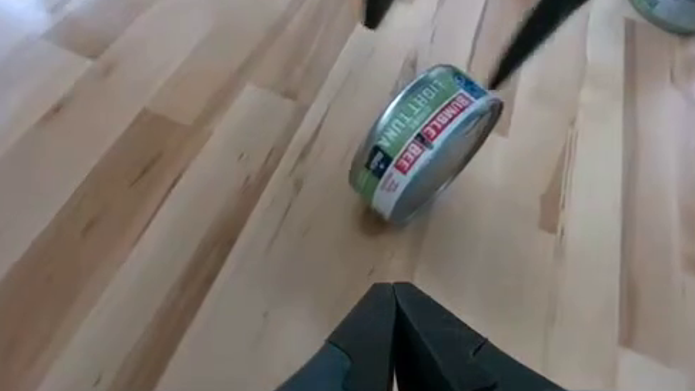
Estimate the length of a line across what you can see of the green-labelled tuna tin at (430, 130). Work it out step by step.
Actual size ≈ 7.7 cm
Endpoints: (370, 206), (472, 78)
Apparent size = √((472 - 370)² + (206 - 78)²) = 164 px
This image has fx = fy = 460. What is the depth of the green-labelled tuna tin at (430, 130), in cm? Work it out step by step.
Distance = focal length × actual size / apparent size = 460 × 7.7 / 164 = 21.6 cm
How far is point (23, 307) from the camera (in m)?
0.209
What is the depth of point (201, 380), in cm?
21.0
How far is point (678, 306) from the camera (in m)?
0.284
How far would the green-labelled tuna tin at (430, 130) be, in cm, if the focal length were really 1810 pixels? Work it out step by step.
Distance = focal length × actual size / apparent size = 1810 × 7.7 / 164 = 85.0 cm
